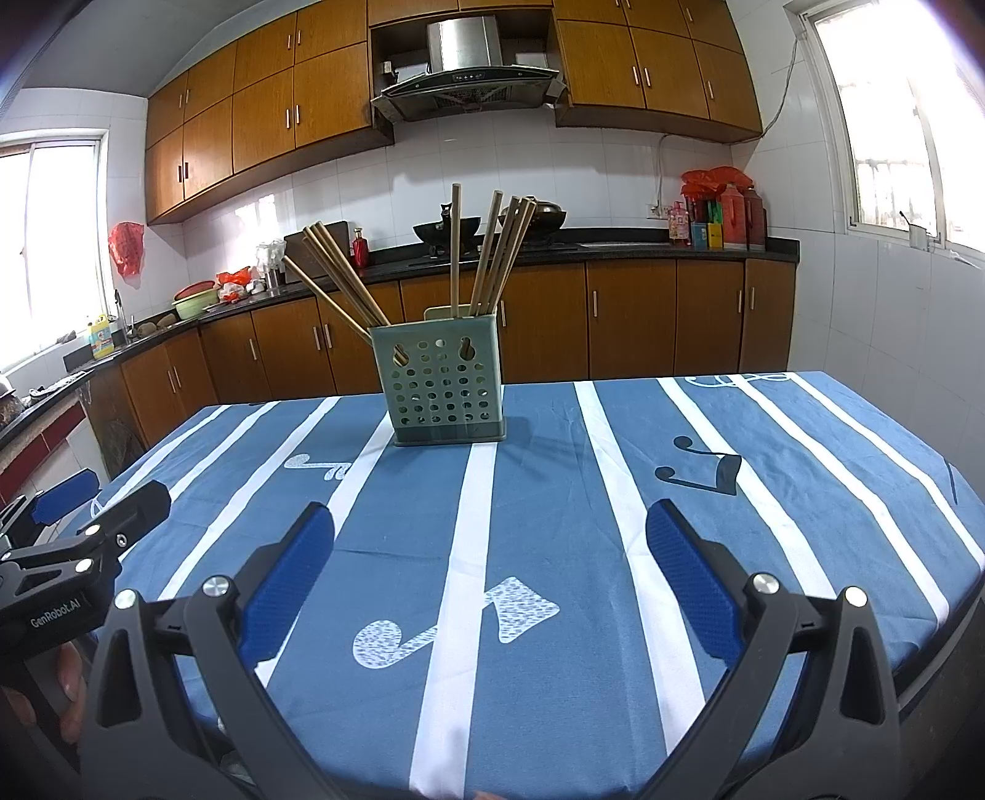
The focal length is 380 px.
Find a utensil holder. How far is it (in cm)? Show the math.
Pixel: (446, 396)
Edge pixels: (431, 308), (443, 443)
Size in the image = √((443 − 431)² + (443 − 308)²) = 136 px
True size ≈ 15.3 cm
Depth = focal length × true size / size in the image = 380 × 15.3 / 136 = 42.8 cm
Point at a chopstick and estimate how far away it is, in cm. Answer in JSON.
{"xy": [484, 260], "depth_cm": 31.5}
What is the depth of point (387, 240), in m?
1.880
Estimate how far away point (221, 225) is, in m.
1.786
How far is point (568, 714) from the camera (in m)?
0.146
